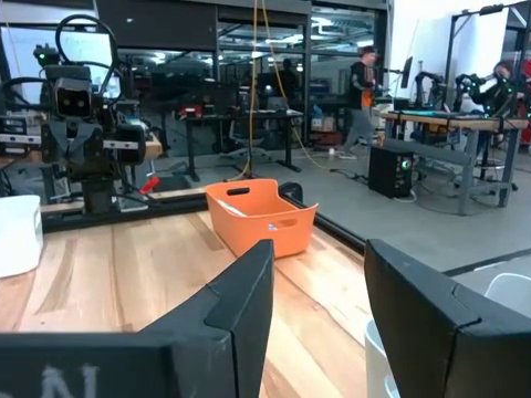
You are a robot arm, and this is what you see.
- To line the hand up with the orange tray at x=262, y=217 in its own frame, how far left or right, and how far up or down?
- left: 53 mm, then down: 151 mm
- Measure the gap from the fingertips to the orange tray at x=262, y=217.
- roughly 401 mm
